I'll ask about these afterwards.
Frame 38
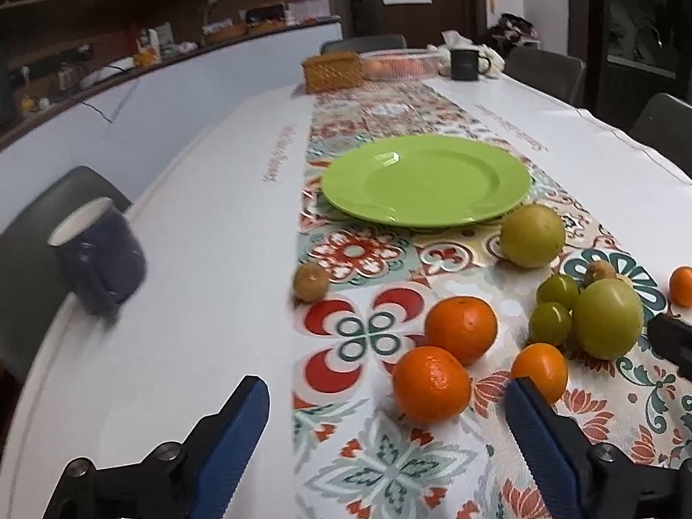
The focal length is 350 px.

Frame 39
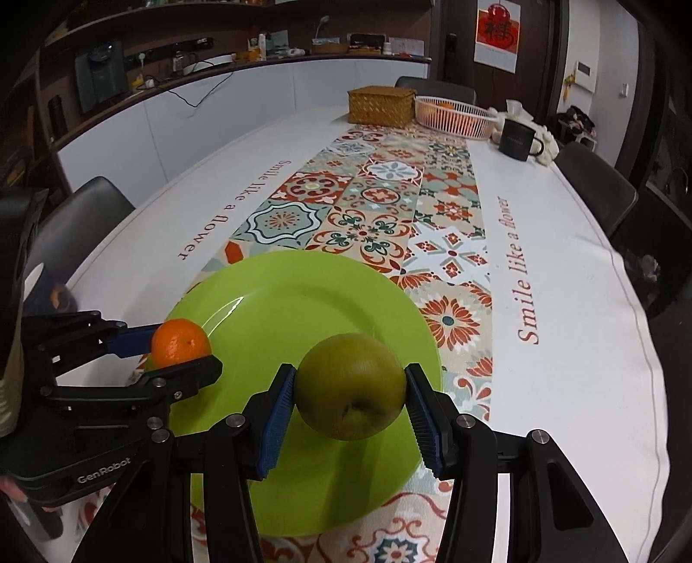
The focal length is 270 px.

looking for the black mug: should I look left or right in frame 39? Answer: Right.
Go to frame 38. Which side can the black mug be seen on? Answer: Left.
